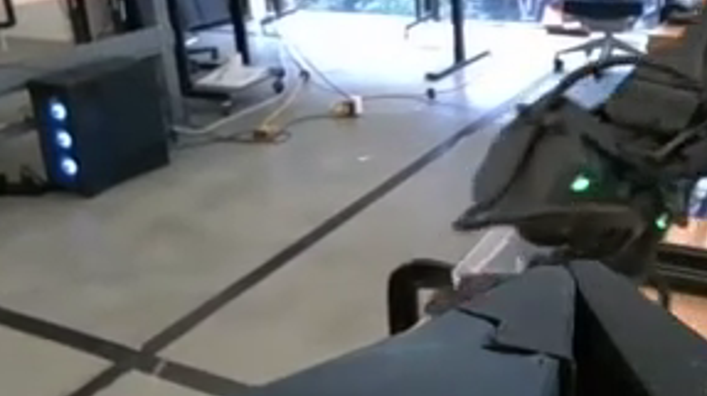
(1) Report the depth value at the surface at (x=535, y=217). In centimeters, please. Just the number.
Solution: 40.7
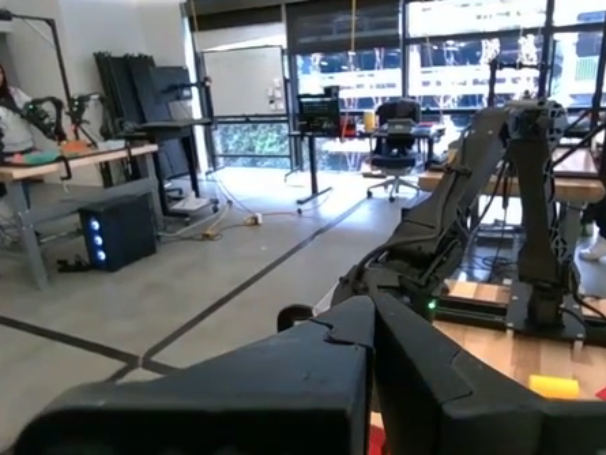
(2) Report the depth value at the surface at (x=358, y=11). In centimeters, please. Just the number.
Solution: 477.3
